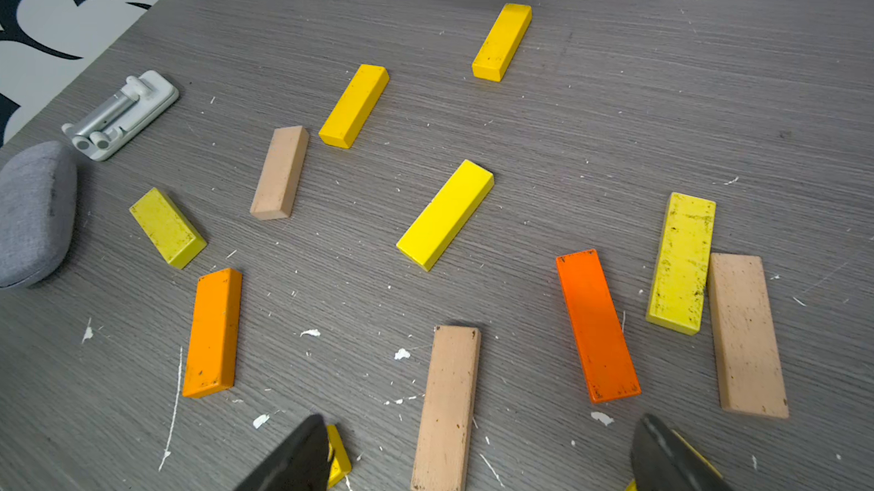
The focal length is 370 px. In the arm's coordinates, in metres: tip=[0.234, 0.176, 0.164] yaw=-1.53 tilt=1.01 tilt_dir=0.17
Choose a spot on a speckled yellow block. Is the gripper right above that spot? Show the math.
Speckled yellow block: pixel (675, 300)
Where the gripper would land: (539, 447)
Gap right in the picture ≈ 0.091 m
Gap up in the picture ≈ 0.075 m
Picture right, in the arm's axes = (cos(yaw), sin(yaw)) = (cos(-1.53), sin(-1.53)) = (0.041, -0.999)
Picture up, in the arm's axes = (-sin(yaw), cos(yaw)) = (0.999, 0.041)
Move = gap right * picture right + gap up * picture up = 0.091 * (0.041, -0.999) + 0.075 * (0.999, 0.041) = (0.079, -0.088) m
Target = tip + move = (0.234, 0.176) + (0.079, -0.088) = (0.313, 0.088) m
Distance to move = sqrt(0.079^2 + (-0.088)^2) = 0.118 m
Lined up (within 0.02 m)? 0.118 >= 0.02, so no
